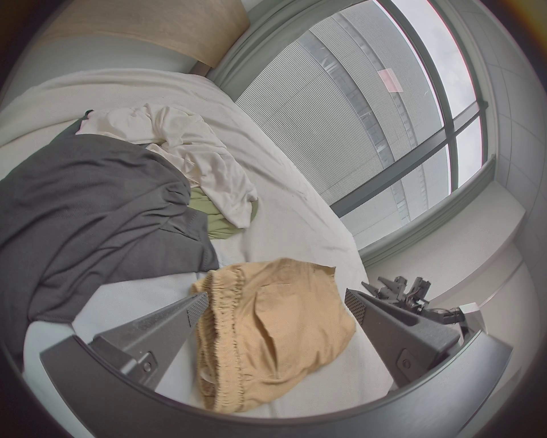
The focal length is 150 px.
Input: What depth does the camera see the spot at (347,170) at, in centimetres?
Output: 125.4
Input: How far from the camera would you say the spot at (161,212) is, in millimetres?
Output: 141
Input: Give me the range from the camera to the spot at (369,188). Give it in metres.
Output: 1.269
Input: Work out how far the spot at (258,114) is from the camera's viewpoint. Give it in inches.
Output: 37.9
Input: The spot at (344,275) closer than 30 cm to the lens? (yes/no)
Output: no
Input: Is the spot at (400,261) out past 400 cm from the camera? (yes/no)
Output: no
